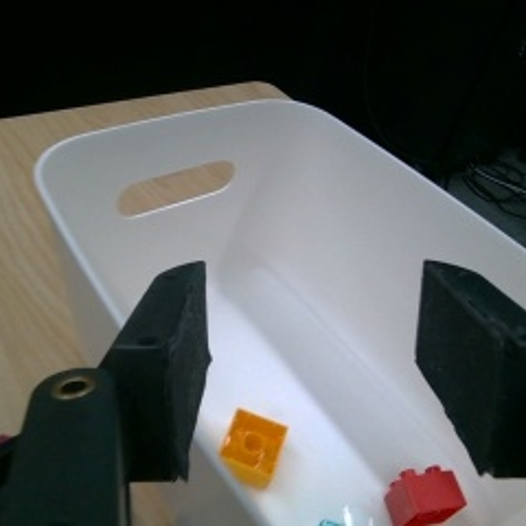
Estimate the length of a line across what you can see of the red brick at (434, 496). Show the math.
Physical size ~ 4.2 cm
Opposite edges: (384, 496), (463, 496)
Size in pixels = 463 - 384 = 79 px
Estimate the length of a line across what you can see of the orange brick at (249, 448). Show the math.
Physical size ~ 3.2 cm
Opposite edges: (224, 438), (277, 459)
Size in pixels = sqrt((277 - 224)**2 + (459 - 438)**2) = 57 px
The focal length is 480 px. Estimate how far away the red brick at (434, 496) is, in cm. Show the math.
Distance = focal length * physical size / size in pixels = 480 * 4.2 / 79 = 25.5 cm
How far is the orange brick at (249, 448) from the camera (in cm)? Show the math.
Distance = focal length * physical size / size in pixels = 480 * 3.2 / 57 = 26.9 cm
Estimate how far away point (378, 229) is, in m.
0.302
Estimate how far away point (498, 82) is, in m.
1.554
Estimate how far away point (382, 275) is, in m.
0.312
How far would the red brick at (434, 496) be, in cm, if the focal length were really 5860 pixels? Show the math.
Distance = focal length * physical size / size in pixels = 5860 * 4.2 / 79 = 311.5 cm
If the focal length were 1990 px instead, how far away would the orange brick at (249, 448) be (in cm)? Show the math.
Distance = focal length * physical size / size in pixels = 1990 * 3.2 / 57 = 111.7 cm
